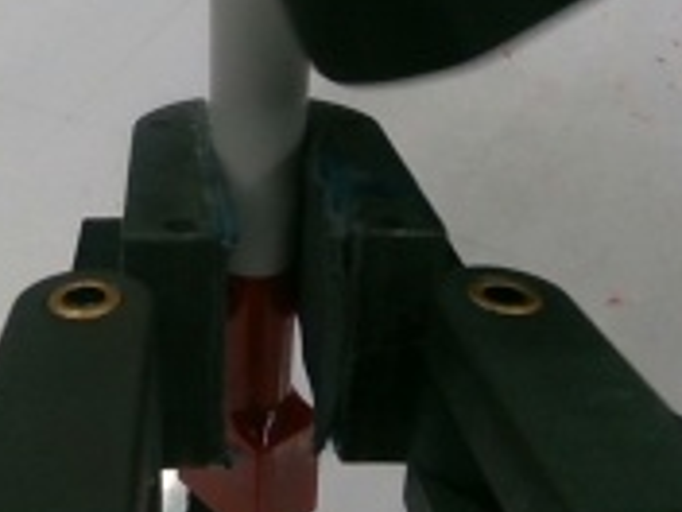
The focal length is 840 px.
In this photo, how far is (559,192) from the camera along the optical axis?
0.237m

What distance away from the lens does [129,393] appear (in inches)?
2.42

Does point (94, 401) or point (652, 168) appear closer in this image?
point (94, 401)

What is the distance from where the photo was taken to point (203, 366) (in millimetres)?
78

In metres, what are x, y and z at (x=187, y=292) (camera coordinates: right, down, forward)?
(-0.014, 0.003, 0.075)

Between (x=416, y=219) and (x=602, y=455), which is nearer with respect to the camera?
(x=602, y=455)

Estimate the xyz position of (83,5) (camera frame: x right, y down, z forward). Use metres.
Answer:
(-0.095, -0.092, 0.296)

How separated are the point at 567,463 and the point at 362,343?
0.99 inches

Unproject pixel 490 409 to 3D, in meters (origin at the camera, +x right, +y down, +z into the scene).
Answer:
(0.010, 0.011, 0.064)

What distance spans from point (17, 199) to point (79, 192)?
0.018m

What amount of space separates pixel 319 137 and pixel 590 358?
0.036 meters

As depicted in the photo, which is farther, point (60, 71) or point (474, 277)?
point (60, 71)

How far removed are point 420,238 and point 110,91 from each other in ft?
0.676

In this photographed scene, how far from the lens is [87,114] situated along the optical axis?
0.832ft

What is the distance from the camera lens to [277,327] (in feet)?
0.320

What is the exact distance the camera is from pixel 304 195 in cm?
8.8

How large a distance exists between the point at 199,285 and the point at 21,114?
0.204 metres

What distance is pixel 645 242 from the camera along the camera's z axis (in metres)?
0.226

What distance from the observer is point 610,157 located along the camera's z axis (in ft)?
0.814

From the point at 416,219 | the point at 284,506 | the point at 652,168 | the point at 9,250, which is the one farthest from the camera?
the point at 652,168

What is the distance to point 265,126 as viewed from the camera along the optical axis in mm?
82

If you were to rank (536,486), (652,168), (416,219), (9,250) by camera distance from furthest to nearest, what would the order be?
(652,168), (9,250), (416,219), (536,486)
